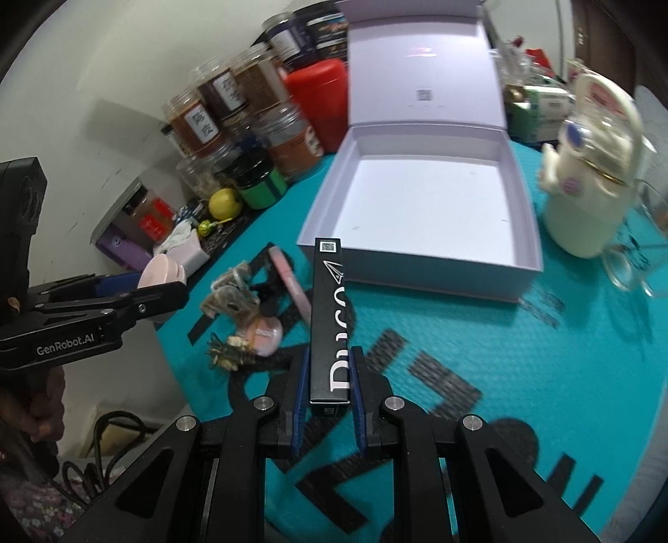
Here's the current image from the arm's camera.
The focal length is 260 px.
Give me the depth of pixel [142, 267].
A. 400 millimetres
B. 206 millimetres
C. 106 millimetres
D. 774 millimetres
A. 400 millimetres
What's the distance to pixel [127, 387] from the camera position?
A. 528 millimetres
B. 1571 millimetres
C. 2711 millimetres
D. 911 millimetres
A. 528 millimetres
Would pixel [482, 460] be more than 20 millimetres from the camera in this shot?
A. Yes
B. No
A. Yes
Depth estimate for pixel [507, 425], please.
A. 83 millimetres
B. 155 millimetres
B. 155 millimetres
